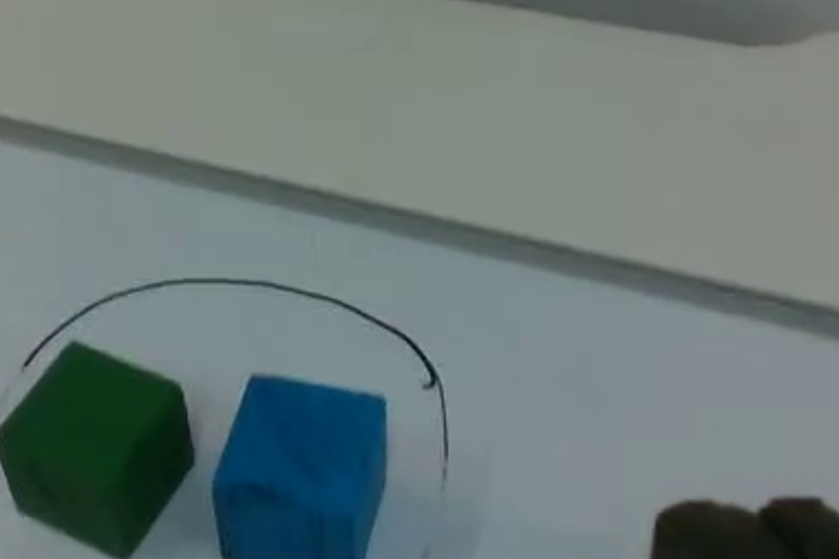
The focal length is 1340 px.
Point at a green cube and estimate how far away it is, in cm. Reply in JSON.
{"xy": [93, 447], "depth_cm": 46.2}
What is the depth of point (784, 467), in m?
0.497
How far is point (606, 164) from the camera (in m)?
0.622
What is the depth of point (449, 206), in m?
0.610
